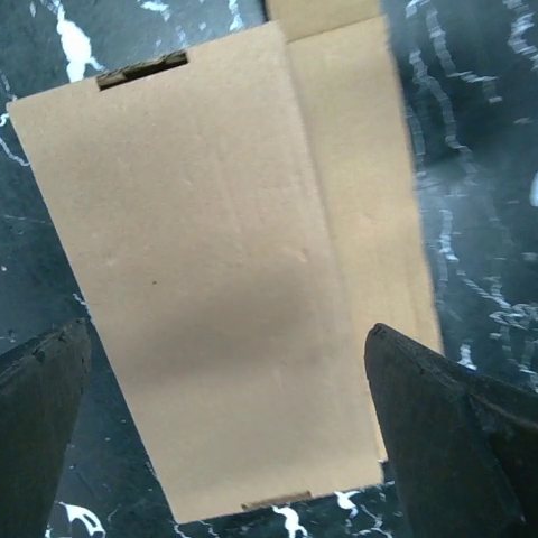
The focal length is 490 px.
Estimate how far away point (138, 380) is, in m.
0.19
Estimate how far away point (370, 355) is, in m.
0.14
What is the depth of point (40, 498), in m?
0.11
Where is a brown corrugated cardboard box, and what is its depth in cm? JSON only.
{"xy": [223, 174], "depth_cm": 16.2}
